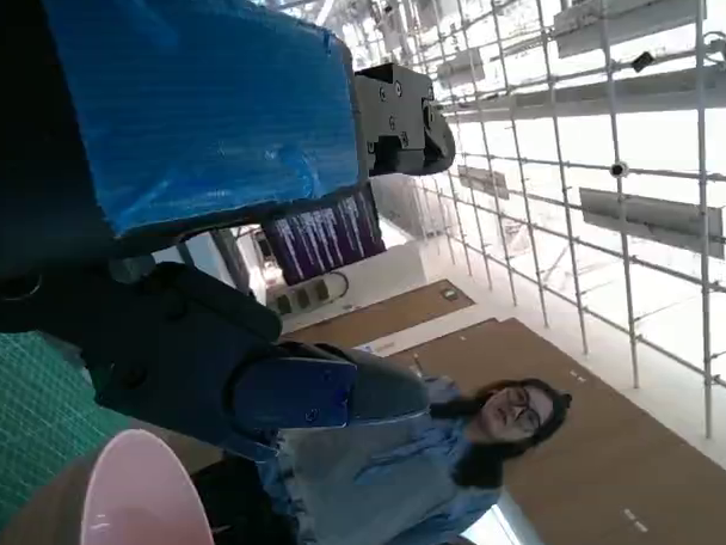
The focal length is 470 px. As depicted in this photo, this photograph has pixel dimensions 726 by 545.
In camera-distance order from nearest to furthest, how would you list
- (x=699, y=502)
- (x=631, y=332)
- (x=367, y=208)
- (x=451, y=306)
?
(x=367, y=208) < (x=699, y=502) < (x=631, y=332) < (x=451, y=306)

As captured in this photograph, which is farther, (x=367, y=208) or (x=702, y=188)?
(x=702, y=188)

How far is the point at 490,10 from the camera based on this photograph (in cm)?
374.4

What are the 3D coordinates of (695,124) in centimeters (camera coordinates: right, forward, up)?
(175.6, 243.8, 77.9)

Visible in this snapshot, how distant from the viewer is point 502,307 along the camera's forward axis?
443.9 cm

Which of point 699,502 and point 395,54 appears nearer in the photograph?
point 699,502

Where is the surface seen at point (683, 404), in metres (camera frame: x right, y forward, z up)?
(1.951, 2.792, -0.803)

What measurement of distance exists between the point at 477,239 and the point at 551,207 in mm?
1322

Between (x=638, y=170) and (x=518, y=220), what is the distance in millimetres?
1506

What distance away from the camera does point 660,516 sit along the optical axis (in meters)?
2.100

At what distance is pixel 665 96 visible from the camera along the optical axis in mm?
2503

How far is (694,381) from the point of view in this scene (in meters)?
2.913

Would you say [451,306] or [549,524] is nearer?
[549,524]

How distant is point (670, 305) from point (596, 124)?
1.288 meters

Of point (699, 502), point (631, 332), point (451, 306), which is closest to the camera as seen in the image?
point (699, 502)

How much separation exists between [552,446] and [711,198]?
63.99 inches

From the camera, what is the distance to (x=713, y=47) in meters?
2.171

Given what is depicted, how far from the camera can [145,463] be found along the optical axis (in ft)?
1.090

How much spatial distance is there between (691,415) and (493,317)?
177.9cm

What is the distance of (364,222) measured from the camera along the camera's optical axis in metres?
1.465

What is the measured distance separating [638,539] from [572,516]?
282mm

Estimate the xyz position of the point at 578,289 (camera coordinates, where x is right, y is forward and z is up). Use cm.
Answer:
(175.9, 378.7, -14.1)

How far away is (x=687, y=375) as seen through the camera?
9.738 feet
